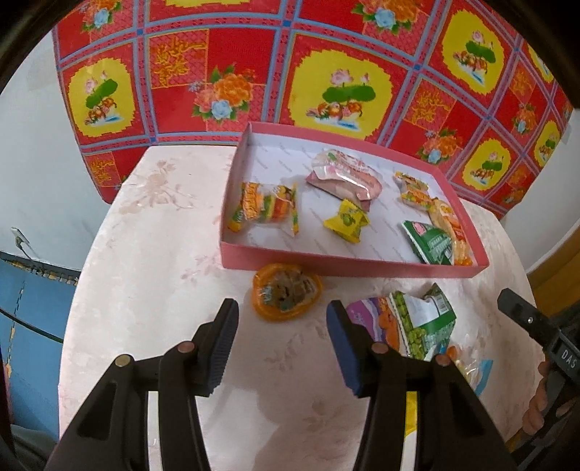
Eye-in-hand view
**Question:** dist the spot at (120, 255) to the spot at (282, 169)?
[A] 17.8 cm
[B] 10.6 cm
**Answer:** A

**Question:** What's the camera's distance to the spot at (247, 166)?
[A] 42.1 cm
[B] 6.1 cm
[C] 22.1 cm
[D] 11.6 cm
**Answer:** C

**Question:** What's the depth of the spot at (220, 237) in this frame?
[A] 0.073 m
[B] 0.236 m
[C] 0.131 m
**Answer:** C

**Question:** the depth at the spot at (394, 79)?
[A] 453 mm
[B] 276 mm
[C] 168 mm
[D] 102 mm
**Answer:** C

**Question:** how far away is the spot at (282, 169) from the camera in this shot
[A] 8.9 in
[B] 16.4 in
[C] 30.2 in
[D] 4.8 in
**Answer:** A

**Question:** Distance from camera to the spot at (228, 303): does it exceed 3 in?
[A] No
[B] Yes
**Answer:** B

